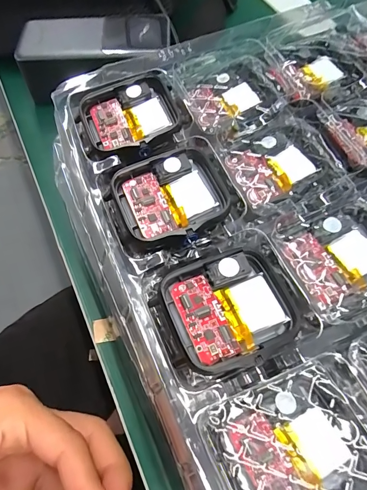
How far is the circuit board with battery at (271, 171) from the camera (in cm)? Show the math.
Endpoints: (237, 186), (299, 148)
Real size ≈ 3.4 cm
Size in pixels = √((299 - 237)² + (186 - 148)²) = 73 px
Focal length ≈ 340 px
Depth = focal length × real size / size in pixels = 340 × 3.4 / 73 = 15.8 cm
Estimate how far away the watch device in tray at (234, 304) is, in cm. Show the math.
Endpoints: (164, 341), (287, 290)
Real size ≈ 4.7 cm
Size in pixels = √((287 - 164)² + (341 - 290)²) = 133 px
Depth = focal length × real size / size in pixels = 340 × 4.7 / 133 = 12.0 cm
